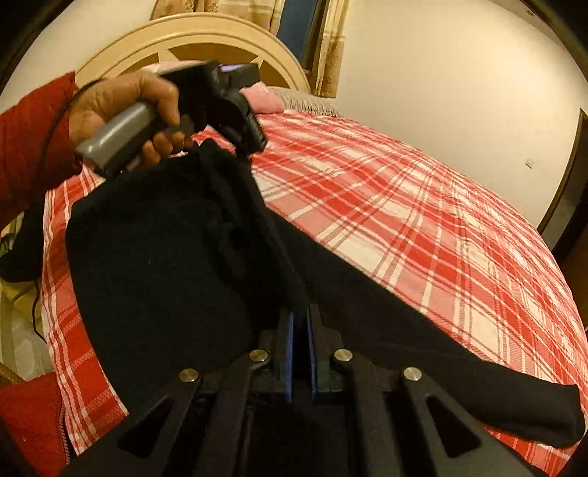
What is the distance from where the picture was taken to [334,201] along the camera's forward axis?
251mm

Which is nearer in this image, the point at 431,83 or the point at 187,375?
the point at 187,375

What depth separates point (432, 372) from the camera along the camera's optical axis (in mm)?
110

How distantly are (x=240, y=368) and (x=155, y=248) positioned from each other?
125 millimetres

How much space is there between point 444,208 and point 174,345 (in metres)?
0.41

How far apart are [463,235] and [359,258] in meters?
0.21

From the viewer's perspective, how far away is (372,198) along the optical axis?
28.2cm

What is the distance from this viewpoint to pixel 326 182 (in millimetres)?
283

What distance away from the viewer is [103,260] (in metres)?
0.14

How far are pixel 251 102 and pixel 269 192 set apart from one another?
0.57 m

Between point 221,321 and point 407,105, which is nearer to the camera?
point 221,321

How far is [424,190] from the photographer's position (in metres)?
0.37

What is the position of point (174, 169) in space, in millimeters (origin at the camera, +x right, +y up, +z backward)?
(-121, 83, -190)

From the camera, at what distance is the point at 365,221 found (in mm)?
234

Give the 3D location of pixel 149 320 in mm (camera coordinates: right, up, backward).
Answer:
(-94, -44, -120)

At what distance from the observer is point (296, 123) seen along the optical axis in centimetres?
57.3

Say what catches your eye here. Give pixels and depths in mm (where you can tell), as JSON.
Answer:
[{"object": "cream headboard", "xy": [191, 37]}, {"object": "pants", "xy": [154, 257], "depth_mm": 144}, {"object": "red sleeve", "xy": [33, 147]}]

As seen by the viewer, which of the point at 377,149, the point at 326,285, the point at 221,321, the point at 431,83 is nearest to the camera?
the point at 221,321
